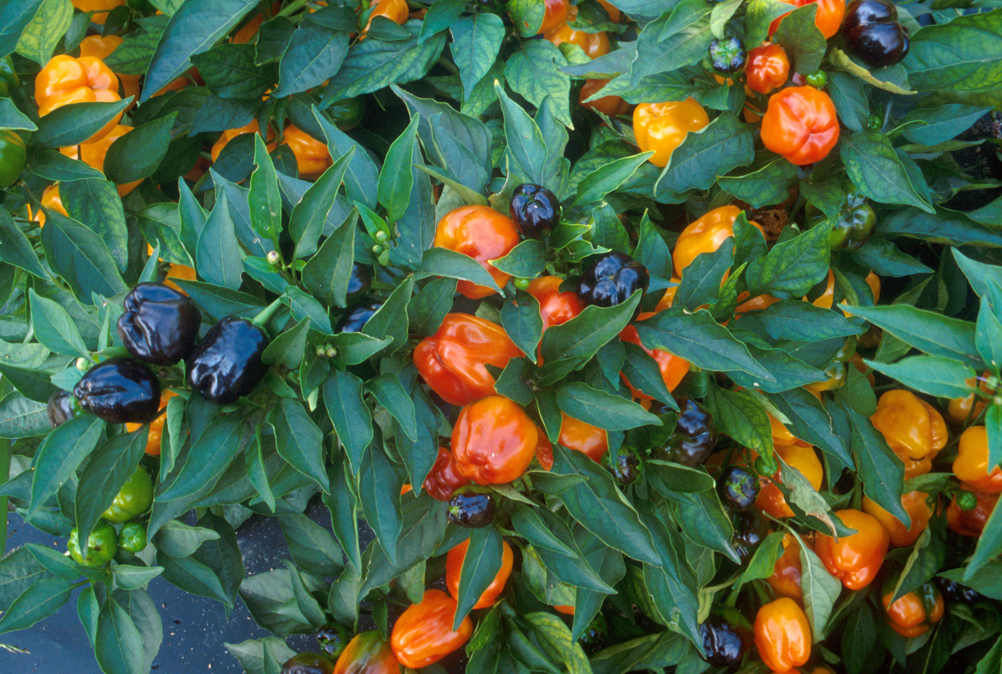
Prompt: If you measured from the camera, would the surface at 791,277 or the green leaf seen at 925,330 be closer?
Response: green leaf seen at 925,330

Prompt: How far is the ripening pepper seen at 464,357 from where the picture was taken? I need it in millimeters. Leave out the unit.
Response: 409

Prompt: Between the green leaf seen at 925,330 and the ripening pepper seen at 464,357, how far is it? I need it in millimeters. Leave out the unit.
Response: 228

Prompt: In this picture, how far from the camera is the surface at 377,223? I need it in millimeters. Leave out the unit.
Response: 410

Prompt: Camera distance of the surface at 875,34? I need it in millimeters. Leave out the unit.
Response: 464

